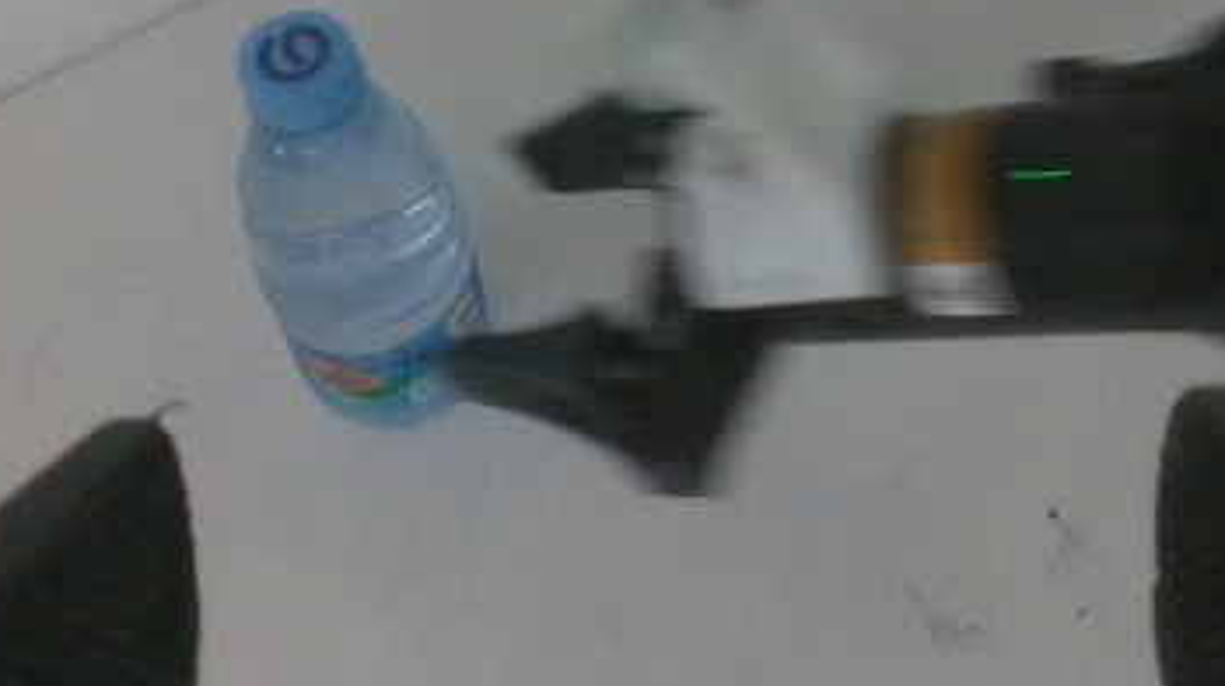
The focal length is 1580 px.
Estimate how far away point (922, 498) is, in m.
0.50
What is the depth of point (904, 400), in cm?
51.6
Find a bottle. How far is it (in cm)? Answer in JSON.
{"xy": [355, 239], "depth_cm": 43.4}
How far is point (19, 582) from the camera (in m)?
0.09
